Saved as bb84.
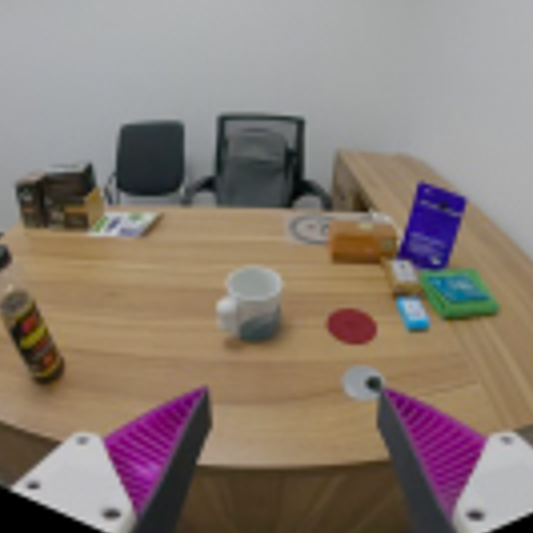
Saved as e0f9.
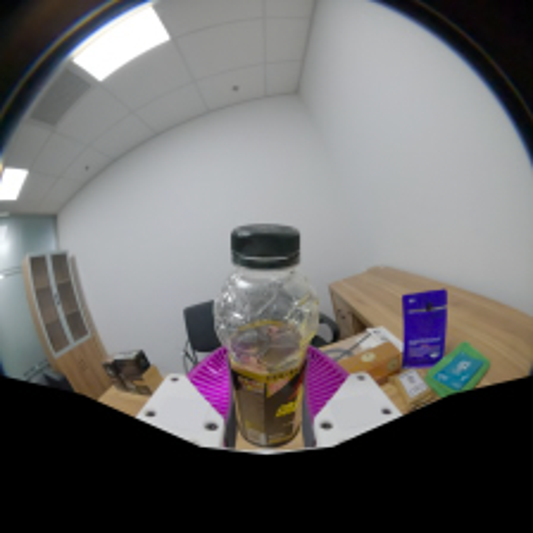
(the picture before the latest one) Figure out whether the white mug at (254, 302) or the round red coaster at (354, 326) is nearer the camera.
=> white mug
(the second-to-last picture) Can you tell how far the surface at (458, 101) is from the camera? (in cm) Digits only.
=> 123.6
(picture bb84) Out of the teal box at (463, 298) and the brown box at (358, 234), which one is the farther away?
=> brown box
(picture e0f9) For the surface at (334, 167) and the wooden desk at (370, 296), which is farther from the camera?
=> surface at (334, 167)
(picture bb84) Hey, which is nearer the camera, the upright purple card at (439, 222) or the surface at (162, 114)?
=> upright purple card at (439, 222)
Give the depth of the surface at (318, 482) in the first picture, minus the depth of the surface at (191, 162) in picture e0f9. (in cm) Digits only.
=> -110.8
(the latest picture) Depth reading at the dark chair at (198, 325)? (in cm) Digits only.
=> 154.9
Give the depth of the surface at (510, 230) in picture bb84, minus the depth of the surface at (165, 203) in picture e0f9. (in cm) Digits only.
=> -71.5
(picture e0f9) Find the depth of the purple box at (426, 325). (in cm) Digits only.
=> 35.8
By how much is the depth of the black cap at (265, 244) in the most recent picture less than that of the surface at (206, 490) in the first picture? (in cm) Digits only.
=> 49.5
